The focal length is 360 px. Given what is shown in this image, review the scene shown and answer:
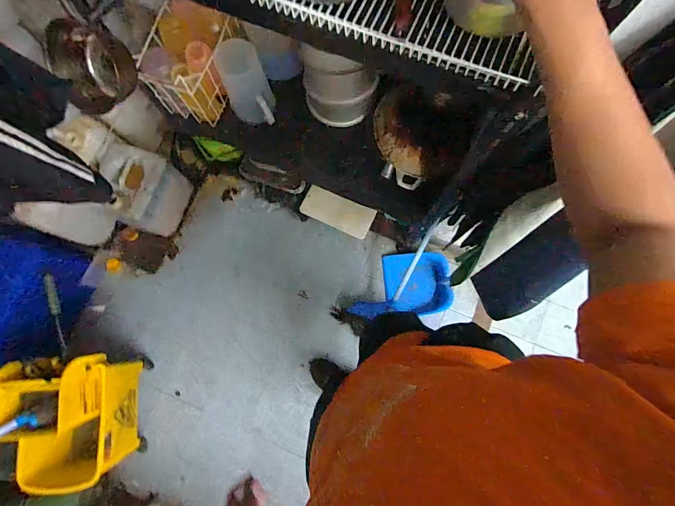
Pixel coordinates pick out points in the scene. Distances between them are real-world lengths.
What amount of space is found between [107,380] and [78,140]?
875 millimetres

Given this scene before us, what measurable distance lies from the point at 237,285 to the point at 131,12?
3.421ft

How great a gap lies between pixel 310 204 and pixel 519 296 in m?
0.931

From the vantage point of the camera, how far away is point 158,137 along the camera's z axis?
162.0 cm

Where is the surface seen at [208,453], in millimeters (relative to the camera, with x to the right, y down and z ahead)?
(-525, 816, 1447)

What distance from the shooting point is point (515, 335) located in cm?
142.3

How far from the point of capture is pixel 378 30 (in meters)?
0.562

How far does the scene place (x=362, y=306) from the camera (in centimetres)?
153.0

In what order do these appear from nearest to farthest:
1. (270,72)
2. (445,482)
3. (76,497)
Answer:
(445,482) → (270,72) → (76,497)

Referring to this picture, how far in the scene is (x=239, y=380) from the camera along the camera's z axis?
5.011ft

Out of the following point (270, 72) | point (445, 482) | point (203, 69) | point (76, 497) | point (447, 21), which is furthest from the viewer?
point (76, 497)

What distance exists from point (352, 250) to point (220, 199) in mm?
641

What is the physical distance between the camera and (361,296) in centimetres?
154.6

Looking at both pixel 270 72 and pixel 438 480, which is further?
pixel 270 72

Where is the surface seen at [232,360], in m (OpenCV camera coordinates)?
(-0.459, 0.469, 1.556)

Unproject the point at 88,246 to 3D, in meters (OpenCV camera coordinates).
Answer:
(-1.038, -0.028, 1.485)

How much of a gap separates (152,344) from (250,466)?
2.198 ft

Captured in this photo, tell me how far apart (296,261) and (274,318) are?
0.887ft

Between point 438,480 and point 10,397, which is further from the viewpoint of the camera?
point 10,397

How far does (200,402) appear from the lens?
151.0cm

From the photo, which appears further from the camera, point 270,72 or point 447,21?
point 270,72

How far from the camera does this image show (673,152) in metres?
0.496
